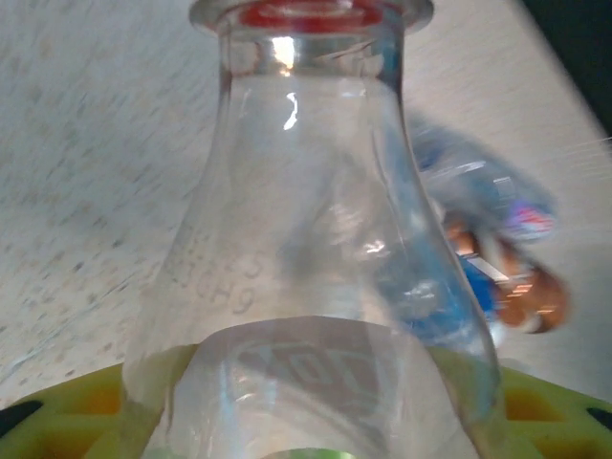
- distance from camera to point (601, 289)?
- roughly 50.8 centimetres
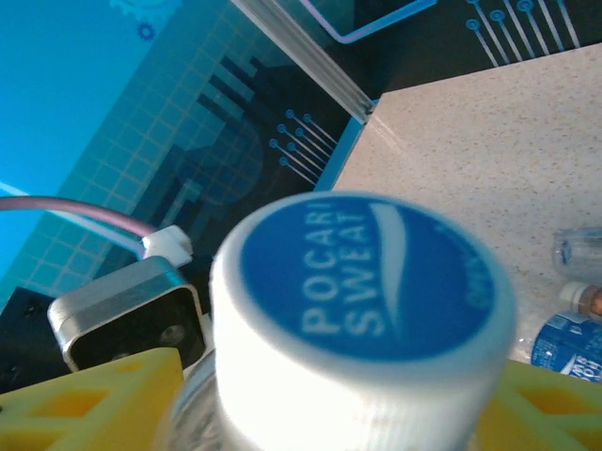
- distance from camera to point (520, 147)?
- roughly 47.5 centimetres
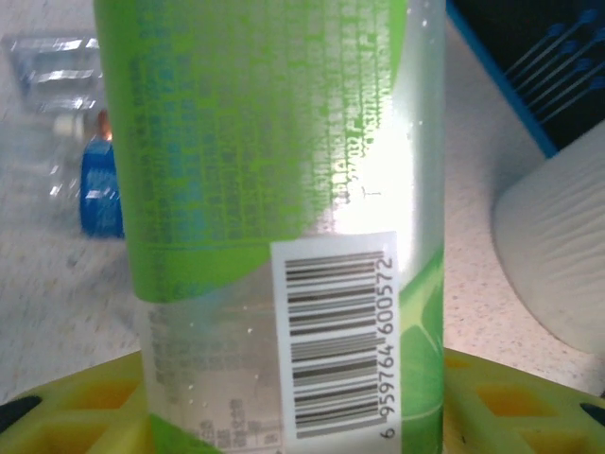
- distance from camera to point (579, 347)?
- roughly 38.6 centimetres
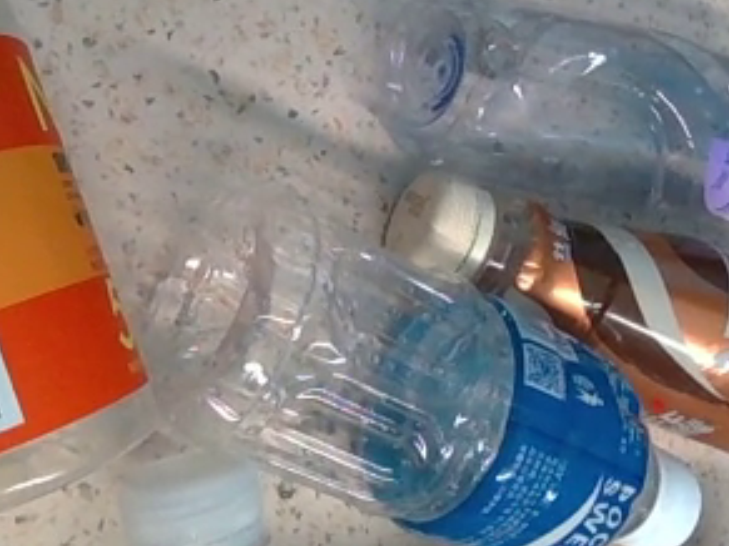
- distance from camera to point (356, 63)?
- roughly 28.7 centimetres
